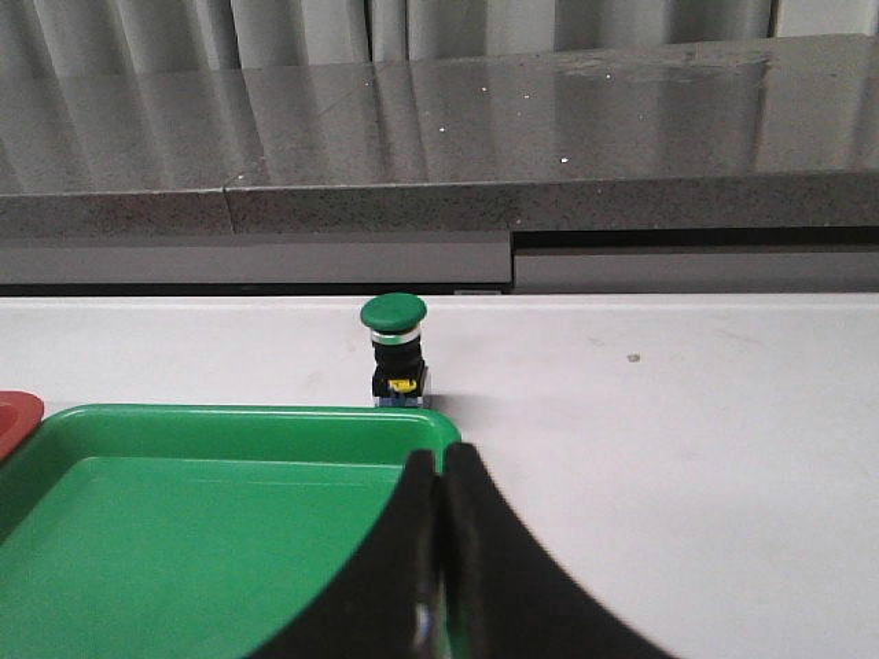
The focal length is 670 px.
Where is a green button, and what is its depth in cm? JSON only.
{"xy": [392, 312], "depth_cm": 38.5}
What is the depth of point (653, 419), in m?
0.405
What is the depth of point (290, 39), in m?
1.168
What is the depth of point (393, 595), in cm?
7.1
